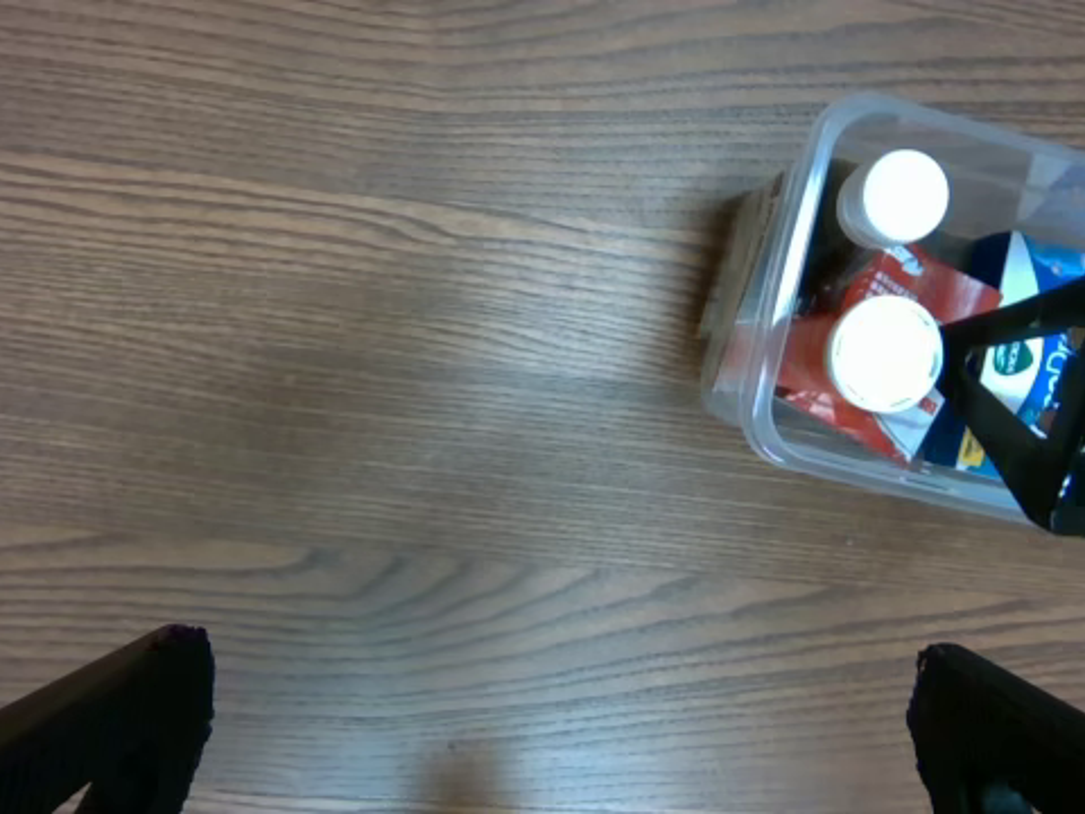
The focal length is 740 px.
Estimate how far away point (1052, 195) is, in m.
0.285
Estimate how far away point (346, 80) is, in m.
0.320
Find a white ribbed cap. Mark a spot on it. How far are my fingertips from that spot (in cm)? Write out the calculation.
Where the fingertips would meet: pixel (552, 669), depth ≈ 9.5 cm
White ribbed cap: pixel (884, 342), depth ≈ 21.2 cm
Forward = object depth - fingertip depth = 21.2 - 9.5 = 11.7 cm
Right of the fingertips ≈ 9.5 cm
Down from the fingertips ≈ -5.3 cm
Distance = √(forward² + right² + down²) = √(11.7² + 9.5² + (-5.3)²) = 16.0 cm
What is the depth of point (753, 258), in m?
0.281
